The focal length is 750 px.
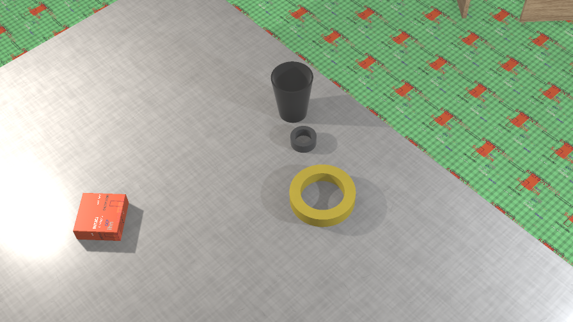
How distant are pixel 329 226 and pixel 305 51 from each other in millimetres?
1195

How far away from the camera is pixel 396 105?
2.223 meters

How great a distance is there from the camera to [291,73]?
1375 mm

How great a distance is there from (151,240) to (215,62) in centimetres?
41.9

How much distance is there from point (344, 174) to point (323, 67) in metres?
1.074

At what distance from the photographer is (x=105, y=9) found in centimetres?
159.7

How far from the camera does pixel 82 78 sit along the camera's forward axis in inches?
58.26

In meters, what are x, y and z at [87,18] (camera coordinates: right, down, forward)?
(-0.421, -0.302, 1.581)

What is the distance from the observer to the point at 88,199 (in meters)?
1.274

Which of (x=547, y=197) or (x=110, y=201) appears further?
(x=547, y=197)

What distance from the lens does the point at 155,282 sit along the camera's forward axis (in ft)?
3.967

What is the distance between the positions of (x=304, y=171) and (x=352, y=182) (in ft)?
0.286

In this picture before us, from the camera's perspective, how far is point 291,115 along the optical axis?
1378mm

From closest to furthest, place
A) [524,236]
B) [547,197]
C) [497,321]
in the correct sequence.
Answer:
[497,321], [524,236], [547,197]

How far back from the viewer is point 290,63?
1.357 meters

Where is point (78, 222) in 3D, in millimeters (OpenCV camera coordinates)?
(-348, 102, 1248)

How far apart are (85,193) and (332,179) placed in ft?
1.402

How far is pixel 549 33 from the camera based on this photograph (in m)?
2.384

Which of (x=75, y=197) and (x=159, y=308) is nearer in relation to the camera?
(x=159, y=308)

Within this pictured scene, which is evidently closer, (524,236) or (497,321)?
(497,321)

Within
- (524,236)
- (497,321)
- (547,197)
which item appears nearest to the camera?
(497,321)

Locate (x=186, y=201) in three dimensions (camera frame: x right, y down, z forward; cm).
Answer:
(-17.5, 7.1, 130.0)

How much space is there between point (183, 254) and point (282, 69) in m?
0.382
